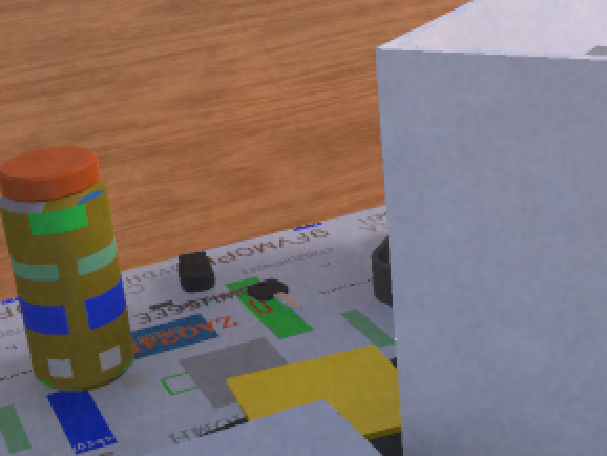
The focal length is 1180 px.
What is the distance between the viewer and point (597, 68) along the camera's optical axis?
0.453m

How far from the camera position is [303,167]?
1142 millimetres

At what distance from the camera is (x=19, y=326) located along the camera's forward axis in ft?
2.626

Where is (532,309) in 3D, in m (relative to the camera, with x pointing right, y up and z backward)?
(0.097, -0.035, -0.507)

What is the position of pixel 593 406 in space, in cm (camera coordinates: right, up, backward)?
(12.3, -7.6, -50.7)

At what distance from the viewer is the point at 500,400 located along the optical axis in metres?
0.533

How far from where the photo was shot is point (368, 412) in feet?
2.120

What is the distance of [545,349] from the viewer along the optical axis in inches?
20.10

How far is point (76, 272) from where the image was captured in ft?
2.211

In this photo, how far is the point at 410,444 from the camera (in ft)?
1.879

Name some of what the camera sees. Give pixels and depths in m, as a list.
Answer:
- plug (196, 272): 0.820 m
- jar (66, 267): 0.671 m
